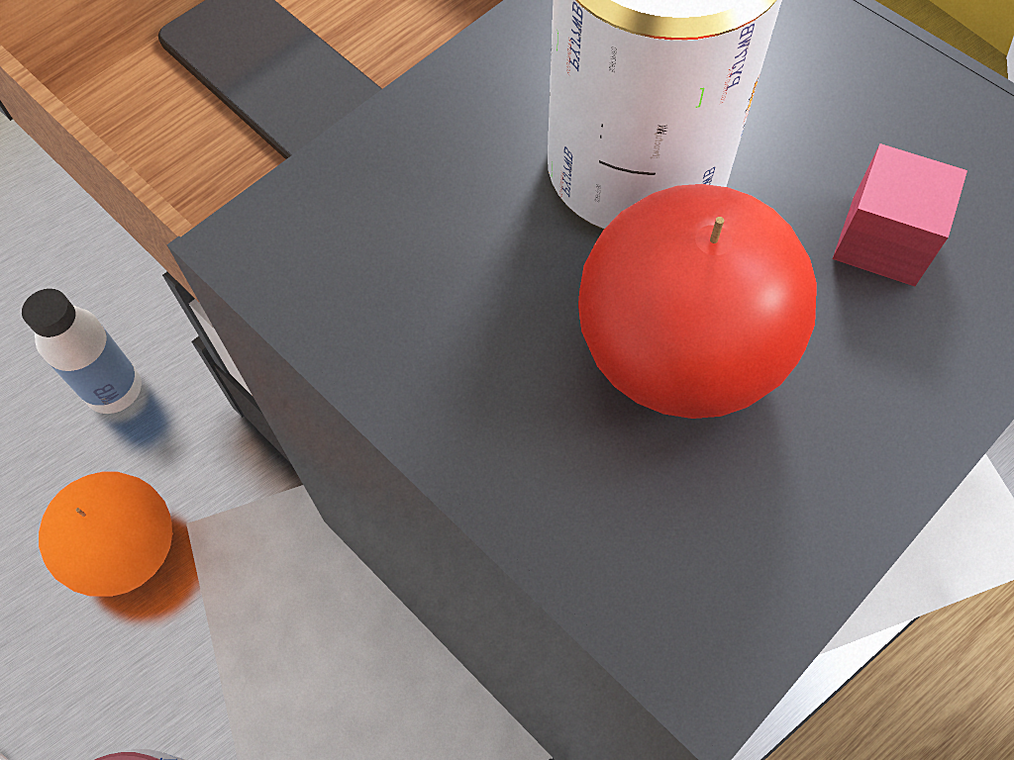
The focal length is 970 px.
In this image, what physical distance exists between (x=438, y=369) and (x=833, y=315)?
151 mm

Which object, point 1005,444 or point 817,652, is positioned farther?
point 1005,444

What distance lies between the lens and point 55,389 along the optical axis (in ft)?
2.449

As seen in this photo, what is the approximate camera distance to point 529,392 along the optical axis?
35.5 cm

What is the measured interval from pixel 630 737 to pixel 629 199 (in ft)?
0.656

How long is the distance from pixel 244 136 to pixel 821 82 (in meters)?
0.316

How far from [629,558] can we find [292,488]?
0.429 meters

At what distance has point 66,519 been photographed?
0.619m

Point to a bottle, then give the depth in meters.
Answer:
(81, 351), 0.663 meters

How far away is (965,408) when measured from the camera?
13.76 inches

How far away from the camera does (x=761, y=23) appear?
0.978 ft

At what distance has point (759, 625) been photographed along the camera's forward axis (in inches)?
12.43

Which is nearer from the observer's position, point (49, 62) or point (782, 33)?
point (782, 33)

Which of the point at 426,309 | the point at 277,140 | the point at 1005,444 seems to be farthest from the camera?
the point at 1005,444

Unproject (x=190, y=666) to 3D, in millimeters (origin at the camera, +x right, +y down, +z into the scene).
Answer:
(-212, 192, 651)

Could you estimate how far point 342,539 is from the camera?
68.6 centimetres

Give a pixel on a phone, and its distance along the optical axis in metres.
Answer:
(267, 68), 0.565 metres

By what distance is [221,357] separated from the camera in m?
0.593

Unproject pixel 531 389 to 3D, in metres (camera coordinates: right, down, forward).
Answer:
(0.009, 0.003, 0.355)
